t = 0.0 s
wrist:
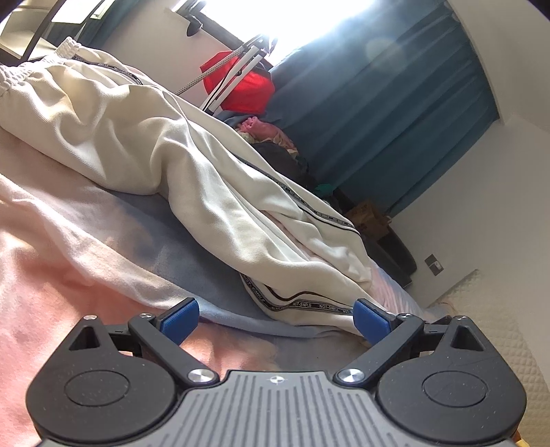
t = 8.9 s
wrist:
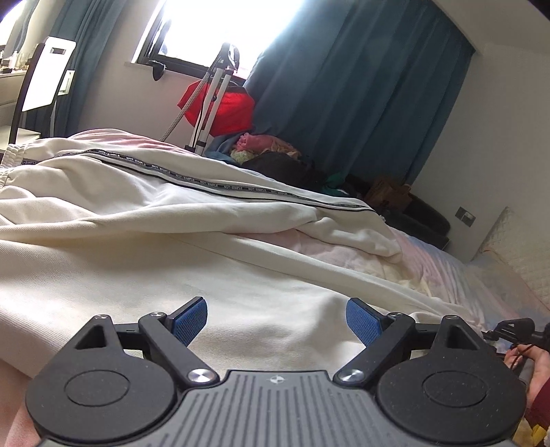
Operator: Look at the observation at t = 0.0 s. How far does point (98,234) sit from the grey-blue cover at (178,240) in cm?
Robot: Roughly 9.3 centimetres.
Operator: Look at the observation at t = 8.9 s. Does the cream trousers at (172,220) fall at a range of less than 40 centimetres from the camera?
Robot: yes
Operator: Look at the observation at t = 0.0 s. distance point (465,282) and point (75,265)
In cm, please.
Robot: roughly 183.4 centimetres
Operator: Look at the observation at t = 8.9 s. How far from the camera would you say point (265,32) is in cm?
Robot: Point (265,32) sits about 133.4 centimetres away.
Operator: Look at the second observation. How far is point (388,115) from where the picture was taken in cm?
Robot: About 168.1 centimetres from the camera.
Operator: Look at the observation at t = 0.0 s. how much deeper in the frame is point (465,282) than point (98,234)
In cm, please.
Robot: Estimated 114.5 centimetres.
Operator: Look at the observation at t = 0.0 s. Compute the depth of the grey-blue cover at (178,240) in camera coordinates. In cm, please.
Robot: The depth is 26.3 centimetres.
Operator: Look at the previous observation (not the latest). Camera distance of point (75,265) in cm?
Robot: Roughly 14.2 centimetres.
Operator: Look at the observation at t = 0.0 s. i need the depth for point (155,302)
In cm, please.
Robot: I'd estimate 18.7 centimetres.
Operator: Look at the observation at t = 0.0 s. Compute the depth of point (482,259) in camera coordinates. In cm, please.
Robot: It's roughly 135.6 centimetres from the lens.
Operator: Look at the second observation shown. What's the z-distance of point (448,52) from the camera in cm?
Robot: Depth: 139.1 centimetres.
